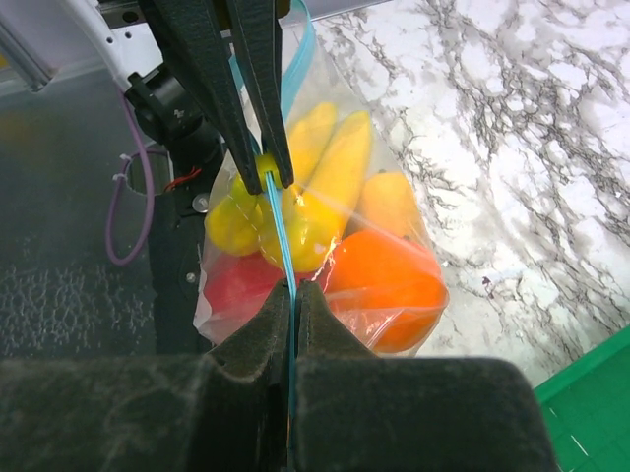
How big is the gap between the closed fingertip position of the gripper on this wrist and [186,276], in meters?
0.34

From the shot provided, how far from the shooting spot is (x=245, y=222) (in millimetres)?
184

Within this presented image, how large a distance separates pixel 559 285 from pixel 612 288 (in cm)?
5.2

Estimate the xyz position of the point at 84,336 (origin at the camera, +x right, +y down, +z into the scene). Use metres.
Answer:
(-0.267, 0.112, 0.435)

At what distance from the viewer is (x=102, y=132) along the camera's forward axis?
22.87 inches

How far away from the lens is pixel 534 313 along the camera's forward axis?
39.4cm

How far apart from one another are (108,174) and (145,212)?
0.10 m

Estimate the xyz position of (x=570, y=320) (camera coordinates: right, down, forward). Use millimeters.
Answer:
(256, 82, 387)

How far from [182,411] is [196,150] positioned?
501 millimetres

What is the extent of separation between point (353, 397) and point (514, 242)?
45.6 centimetres

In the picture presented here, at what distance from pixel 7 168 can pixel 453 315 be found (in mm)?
658

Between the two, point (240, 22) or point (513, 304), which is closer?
point (240, 22)

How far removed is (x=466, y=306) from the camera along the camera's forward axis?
1.330ft

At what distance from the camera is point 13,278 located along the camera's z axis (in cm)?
48.2

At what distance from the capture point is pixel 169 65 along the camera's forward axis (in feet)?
0.54

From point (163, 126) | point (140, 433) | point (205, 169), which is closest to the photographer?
point (140, 433)

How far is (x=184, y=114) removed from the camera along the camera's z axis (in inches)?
16.69

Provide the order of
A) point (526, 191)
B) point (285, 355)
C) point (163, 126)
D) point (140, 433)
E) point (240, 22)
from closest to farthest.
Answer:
point (140, 433), point (285, 355), point (240, 22), point (163, 126), point (526, 191)

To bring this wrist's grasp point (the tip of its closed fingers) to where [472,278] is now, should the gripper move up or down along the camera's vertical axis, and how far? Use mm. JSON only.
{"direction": "down", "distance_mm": 24}

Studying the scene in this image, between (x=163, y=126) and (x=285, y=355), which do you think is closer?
(x=285, y=355)

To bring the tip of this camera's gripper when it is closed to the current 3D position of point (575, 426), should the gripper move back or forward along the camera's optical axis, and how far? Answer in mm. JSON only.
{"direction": "forward", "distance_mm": 192}

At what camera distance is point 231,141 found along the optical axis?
0.456ft

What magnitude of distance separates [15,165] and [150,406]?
0.71 m

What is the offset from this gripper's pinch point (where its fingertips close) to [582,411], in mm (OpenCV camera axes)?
(246, 138, 197)

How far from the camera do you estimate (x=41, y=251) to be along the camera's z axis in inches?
19.55

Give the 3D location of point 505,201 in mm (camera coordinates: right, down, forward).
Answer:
(223, -45, 457)

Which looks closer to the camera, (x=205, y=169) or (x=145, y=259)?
(x=145, y=259)
